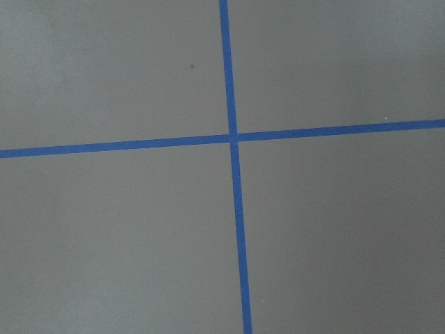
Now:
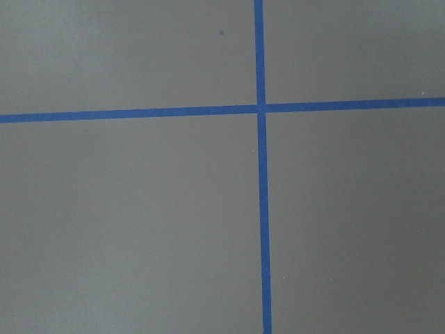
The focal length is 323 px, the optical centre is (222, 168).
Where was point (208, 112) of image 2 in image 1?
[182, 143]
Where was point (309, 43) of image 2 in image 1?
[277, 74]
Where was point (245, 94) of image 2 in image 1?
[218, 125]
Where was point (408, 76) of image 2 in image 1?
[372, 103]
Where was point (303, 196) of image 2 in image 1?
[277, 221]
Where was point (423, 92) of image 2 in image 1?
[386, 117]
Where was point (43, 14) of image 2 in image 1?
[17, 53]
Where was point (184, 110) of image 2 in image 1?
[159, 142]
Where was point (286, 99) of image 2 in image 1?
[256, 128]
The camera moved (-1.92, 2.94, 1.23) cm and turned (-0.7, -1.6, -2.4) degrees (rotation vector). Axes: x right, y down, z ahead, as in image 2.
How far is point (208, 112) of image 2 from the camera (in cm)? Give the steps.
Same point in image 1: (182, 143)
Lens distortion: small
Without the rotation = (182, 143) rotated by (0.7, 1.6, 2.4) degrees = (192, 138)
Parallax in y = 138 - 112 = 26 px
Pixels from centre = 138 - 168 = -30 px
Depth = (focal length × move down - pixels from centre × move ahead) / parallax = (323 × 2.94 - (-30) × 1.23) / 26 = (949.62 - (-36.9)) / 26 = 986.52 / 26 = 37.9 cm
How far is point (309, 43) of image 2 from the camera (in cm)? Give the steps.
Same point in image 1: (277, 74)
Lens distortion: small
Without the rotation = (277, 74) rotated by (0.7, 1.6, 2.4) degrees = (291, 72)
Parallax in y = 72 - 43 = 29 px
Pixels from centre = 72 - 168 = -96 px
Depth = (focal length × move down - pixels from centre × move ahead) / parallax = (323 × 2.94 - (-96) × 1.23) / 29 = (949.62 - (-118.08)) / 29 = 1067.7 / 29 = 36.8 cm
